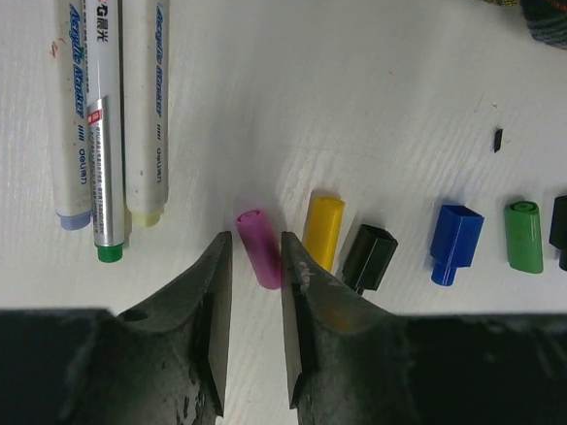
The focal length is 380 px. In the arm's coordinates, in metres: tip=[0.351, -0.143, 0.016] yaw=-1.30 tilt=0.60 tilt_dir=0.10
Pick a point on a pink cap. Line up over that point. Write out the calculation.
Pink cap: at (257, 235)
Where the gripper would land: (256, 240)
Offset right in the picture ≈ 0.000 m
Offset up in the picture ≈ 0.004 m
Picture right, in the arm's axes = (cos(yaw), sin(yaw)) = (cos(-1.30), sin(-1.30)) = (0.267, -0.964)
Picture up, in the arm's axes = (-sin(yaw), cos(yaw)) = (0.964, 0.267)
Move = offset right × picture right + offset up × picture up = 0.000 × (0.267, -0.964) + 0.004 × (0.964, 0.267) = (0.004, 0.001) m
Target = tip + move = (0.351, -0.143) + (0.004, 0.001) = (0.355, -0.142) m
Length of the move = √(0.004² + 0.001²) = 0.004 m
Lined up before moving (within 0.02 m)? 0.004 < 0.02, so yes
